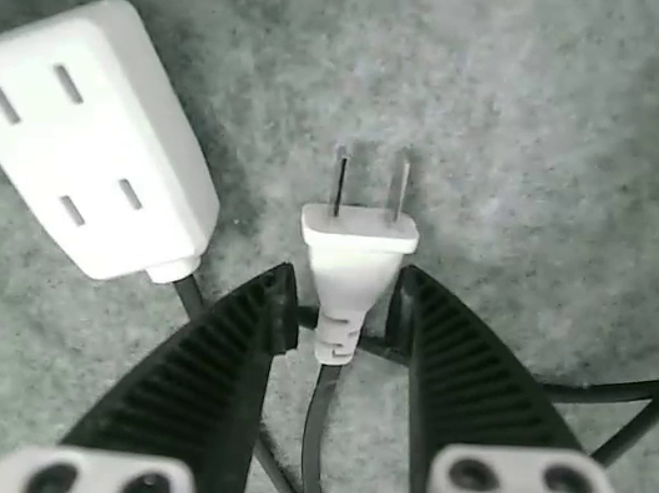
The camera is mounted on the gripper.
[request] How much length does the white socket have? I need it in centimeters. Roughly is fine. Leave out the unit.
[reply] 5
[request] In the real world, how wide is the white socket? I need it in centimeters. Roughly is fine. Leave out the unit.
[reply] 3
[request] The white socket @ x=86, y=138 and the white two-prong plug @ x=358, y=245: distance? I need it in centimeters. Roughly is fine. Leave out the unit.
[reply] 5
